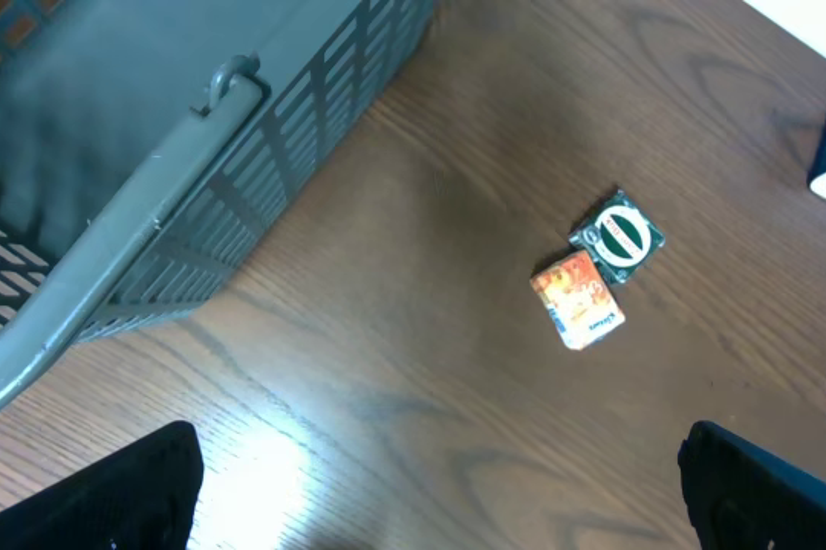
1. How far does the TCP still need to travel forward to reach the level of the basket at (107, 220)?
Roughly 3 inches
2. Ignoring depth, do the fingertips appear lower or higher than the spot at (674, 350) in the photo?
Lower
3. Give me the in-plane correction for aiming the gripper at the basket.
Left by 4 inches and up by 1 inch
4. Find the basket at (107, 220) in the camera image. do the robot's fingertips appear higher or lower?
Lower
